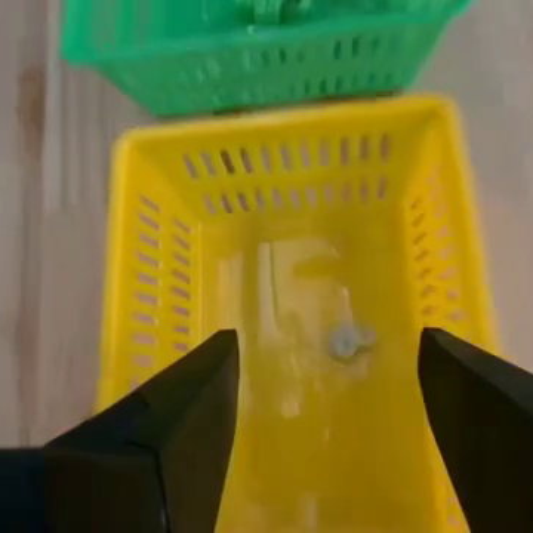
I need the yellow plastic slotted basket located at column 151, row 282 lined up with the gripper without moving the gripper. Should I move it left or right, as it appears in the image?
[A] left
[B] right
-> [B] right
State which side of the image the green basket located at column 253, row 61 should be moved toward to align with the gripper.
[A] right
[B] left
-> [A] right
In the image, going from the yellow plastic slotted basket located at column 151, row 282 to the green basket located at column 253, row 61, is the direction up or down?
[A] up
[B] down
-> [A] up
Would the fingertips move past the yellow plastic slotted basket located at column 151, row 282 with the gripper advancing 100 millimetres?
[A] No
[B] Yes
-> [B] Yes
